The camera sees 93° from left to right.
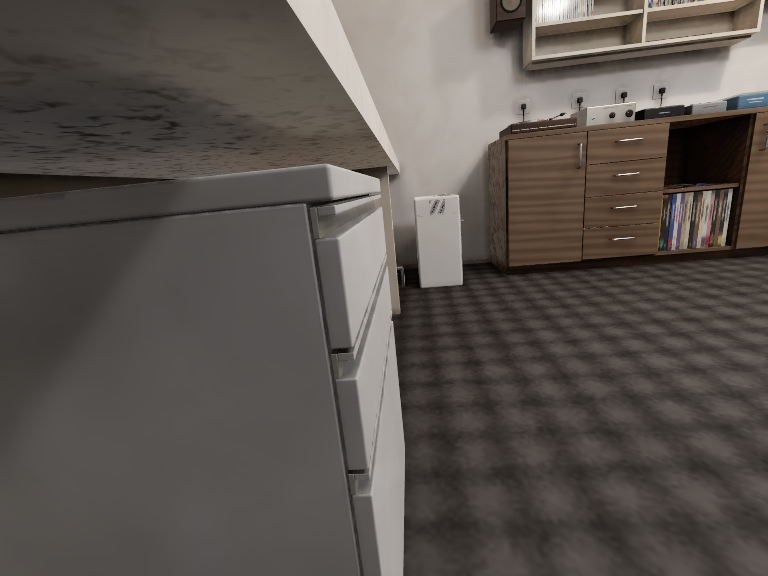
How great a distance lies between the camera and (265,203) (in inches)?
9.01

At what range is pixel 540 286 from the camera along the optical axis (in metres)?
1.908

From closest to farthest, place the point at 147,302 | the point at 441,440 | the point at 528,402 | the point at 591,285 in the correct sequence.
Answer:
the point at 147,302
the point at 441,440
the point at 528,402
the point at 591,285

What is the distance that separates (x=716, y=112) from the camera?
1.842m

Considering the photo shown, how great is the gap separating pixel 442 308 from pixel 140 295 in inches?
60.51

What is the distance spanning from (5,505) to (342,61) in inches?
19.19

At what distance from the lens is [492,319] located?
1525mm

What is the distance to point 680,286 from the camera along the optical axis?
1697 mm

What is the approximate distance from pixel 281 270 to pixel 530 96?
2571mm

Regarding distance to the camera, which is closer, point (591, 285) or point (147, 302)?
point (147, 302)

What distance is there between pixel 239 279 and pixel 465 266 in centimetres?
237.9

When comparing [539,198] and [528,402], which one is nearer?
[528,402]

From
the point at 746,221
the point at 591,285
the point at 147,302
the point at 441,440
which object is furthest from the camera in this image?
the point at 746,221

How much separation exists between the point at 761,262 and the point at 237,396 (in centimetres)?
270.4

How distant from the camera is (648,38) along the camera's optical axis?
2.162 m

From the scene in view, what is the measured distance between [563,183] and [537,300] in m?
0.729

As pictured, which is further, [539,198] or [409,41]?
[409,41]

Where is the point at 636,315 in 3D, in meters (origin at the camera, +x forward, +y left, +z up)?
(1.420, -0.981, -0.107)

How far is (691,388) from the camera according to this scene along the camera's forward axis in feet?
3.066

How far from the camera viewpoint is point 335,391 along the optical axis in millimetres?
267

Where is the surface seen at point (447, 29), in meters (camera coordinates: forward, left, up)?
(2.227, -0.387, 1.574)

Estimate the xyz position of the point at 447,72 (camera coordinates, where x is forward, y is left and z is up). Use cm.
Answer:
(228.9, -39.7, 134.9)

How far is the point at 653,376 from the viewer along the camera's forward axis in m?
1.003
